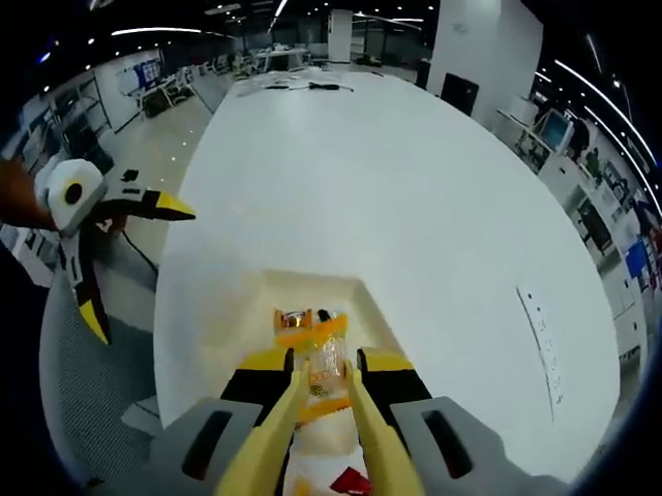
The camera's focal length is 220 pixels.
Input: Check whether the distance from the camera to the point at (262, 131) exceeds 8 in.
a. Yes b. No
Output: a. Yes
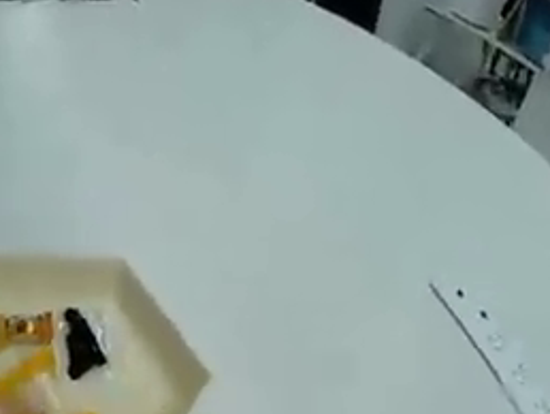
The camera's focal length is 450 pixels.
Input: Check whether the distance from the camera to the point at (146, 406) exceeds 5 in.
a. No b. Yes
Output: b. Yes
